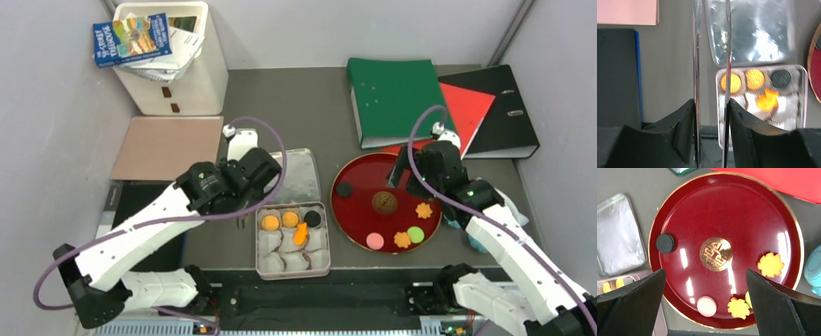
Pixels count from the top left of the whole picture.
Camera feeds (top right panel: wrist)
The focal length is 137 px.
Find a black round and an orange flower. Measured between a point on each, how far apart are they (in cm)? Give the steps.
Black round: at (780, 78), depth: about 30.9 cm
Orange flower: at (767, 101), depth: about 30.2 cm
Gap in the image plane: about 6.1 cm
Depth gap = 30.9 - 30.2 = 0.7 cm
Straight-line distance = sqrt(gap in the image plane^2 + depth gap^2) = sqrt(6.1^2 + 0.7^2) = 6.1 cm
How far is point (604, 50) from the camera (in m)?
0.338
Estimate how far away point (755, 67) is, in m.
0.327
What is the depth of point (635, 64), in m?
0.342
